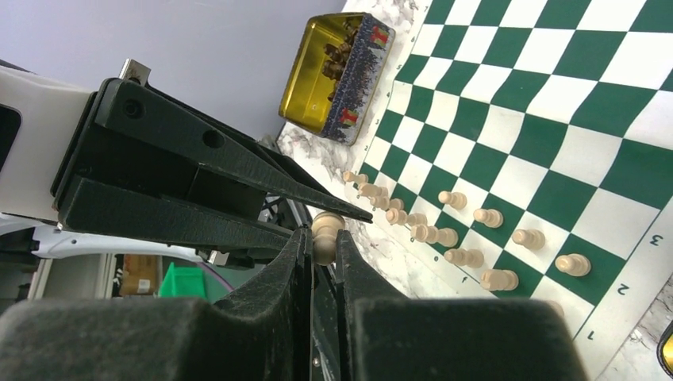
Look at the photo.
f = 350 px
Relative to the camera, the spot at pixel column 644, row 211 sits at a depth of 21.9cm.
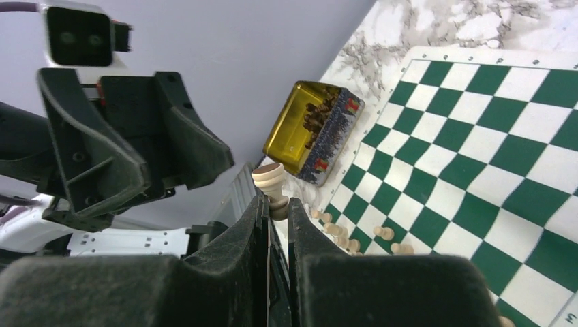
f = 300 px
Relative to the camera, the spot at pixel column 549, row 162 sits at a depth of 27.0cm.
